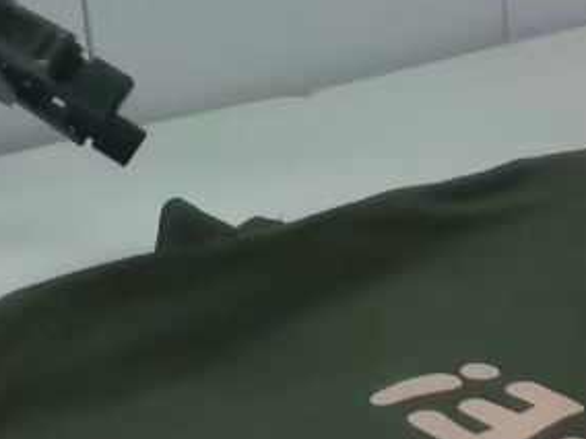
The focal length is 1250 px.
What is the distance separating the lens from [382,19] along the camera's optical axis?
1.036 m

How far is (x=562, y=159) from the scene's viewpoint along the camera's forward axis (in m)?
0.715

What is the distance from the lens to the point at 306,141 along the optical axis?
0.842 meters

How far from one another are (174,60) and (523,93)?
258 mm

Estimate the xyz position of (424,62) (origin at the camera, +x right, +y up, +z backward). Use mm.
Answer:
(110, 133, -1066)

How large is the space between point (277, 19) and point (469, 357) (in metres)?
0.551

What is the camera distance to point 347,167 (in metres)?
0.765

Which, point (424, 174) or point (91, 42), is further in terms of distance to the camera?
point (91, 42)

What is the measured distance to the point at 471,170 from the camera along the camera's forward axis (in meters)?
0.735

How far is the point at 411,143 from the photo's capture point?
810 millimetres

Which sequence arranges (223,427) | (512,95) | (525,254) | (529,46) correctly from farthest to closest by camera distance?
(529,46)
(512,95)
(525,254)
(223,427)

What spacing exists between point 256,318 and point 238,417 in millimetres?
82

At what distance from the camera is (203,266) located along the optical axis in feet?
1.843

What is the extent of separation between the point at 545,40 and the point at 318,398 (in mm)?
713

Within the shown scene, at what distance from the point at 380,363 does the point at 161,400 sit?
84mm

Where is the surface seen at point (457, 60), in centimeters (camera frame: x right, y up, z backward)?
(13.5, 13.2, -104.9)

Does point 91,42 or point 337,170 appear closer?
point 337,170

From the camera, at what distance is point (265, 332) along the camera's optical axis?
20.08 inches

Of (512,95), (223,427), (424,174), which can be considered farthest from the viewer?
(512,95)

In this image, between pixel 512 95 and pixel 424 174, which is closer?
pixel 424 174

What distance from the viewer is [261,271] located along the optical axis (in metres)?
0.559

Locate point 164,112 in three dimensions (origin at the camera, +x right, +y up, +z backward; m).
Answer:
(-0.099, 0.082, -0.955)

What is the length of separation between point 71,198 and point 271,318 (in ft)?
0.884
